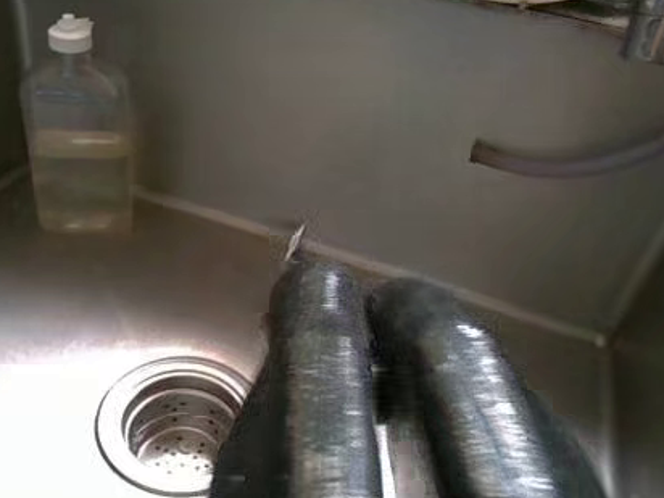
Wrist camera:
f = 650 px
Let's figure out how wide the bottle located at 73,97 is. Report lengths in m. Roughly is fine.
It measures about 0.08 m.

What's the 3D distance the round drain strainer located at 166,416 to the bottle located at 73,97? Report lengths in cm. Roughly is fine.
It's about 24 cm.

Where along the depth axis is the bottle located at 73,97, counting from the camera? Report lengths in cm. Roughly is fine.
Maybe 46 cm.

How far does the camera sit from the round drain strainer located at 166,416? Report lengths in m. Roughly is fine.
About 0.41 m from the camera.

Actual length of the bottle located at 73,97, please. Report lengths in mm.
Around 168 mm, longest side.

